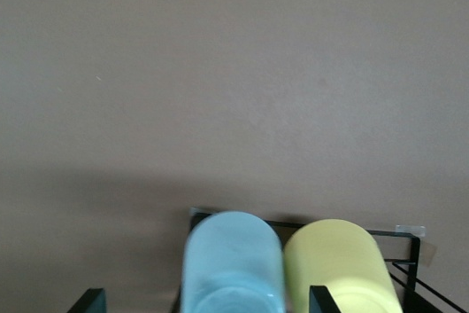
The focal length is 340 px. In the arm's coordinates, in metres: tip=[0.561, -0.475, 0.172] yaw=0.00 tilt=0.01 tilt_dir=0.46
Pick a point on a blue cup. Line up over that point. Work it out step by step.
Blue cup: pixel (234, 286)
Going straight down, the gripper lands at: (211, 275)
Offset right in the picture ~ 0.013 m
Offset up in the picture ~ -0.004 m
Picture right, in the arm's axes = (cos(yaw), sin(yaw)) = (cos(0.00), sin(0.00)) = (1.000, 0.000)
Picture up, in the arm's axes = (-sin(yaw), cos(yaw)) = (0.000, 1.000)
Move = offset right * picture right + offset up * picture up = 0.013 * (1.000, 0.000) + (-0.004) * (0.000, 1.000) = (0.013, -0.004) m
New position = tip + move = (0.561, -0.475) + (0.013, -0.004) = (0.574, -0.479) m
Length of the move = sqrt(0.013**2 + (-0.004)**2) = 0.014 m
Lined up before moving (within 0.02 m)? 0.014 < 0.02, so yes
